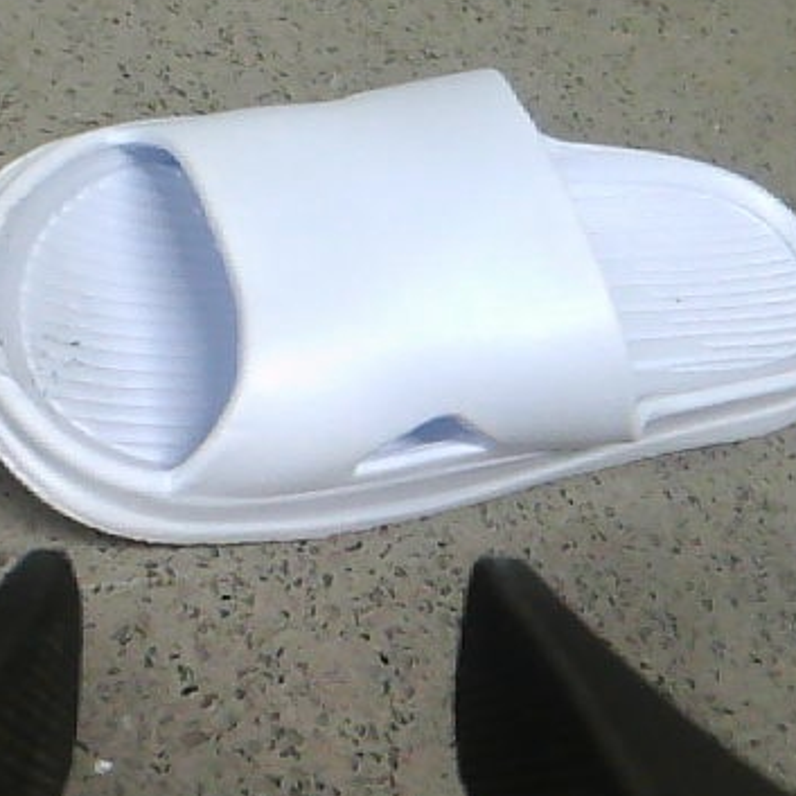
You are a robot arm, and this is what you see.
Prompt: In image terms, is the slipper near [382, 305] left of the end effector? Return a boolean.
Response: false

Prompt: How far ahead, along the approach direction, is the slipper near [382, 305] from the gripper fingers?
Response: approximately 9.9 centimeters

